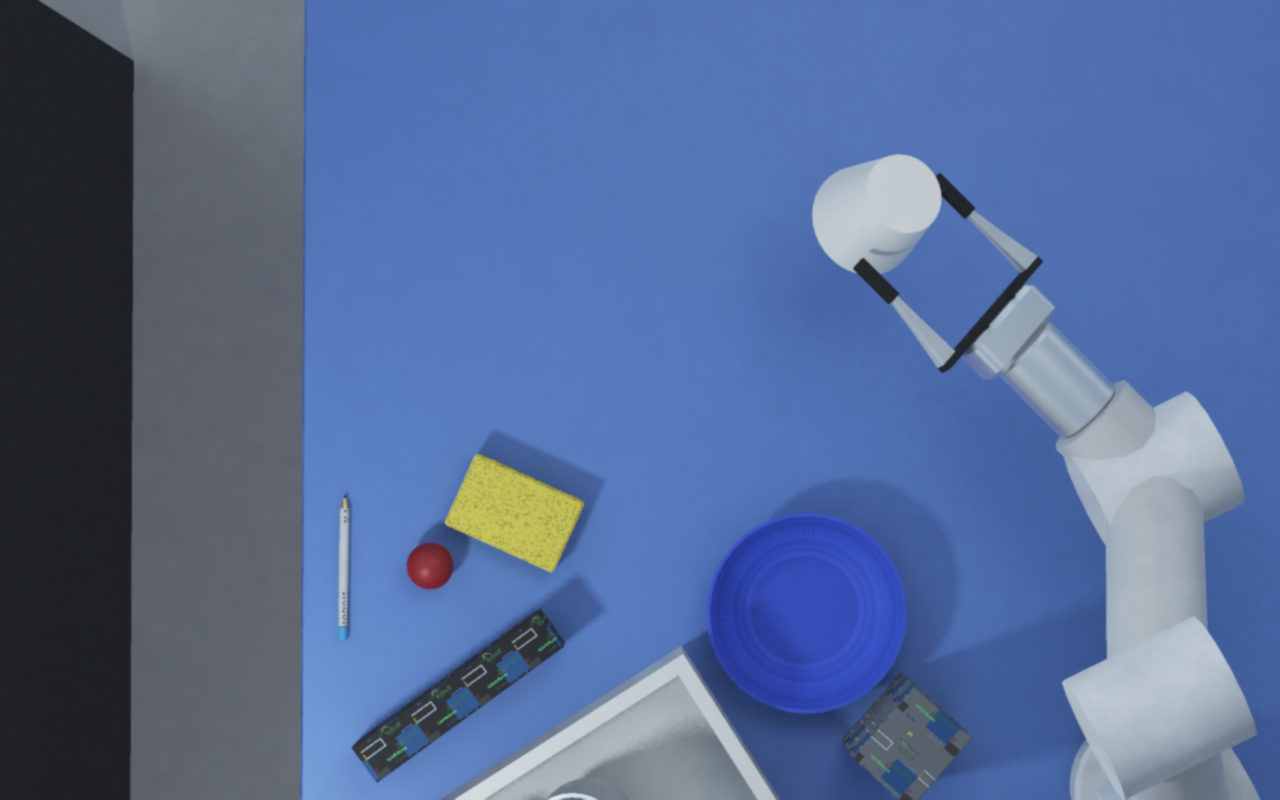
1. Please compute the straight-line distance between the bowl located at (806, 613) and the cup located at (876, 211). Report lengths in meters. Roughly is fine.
Around 0.4 m.
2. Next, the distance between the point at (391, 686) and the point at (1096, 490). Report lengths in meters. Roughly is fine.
I'd say 0.6 m.
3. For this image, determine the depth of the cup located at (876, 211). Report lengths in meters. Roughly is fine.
The camera is 2.1 m from the cup located at (876, 211).
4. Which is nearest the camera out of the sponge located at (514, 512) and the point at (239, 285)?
The closer one is the sponge located at (514, 512).
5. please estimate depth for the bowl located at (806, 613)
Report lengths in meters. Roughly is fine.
Around 2.4 m.
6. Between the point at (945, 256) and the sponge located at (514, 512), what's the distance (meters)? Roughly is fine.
They're about 0.4 m apart.
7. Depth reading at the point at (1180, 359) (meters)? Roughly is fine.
The camera is 2.4 m from the point at (1180, 359).
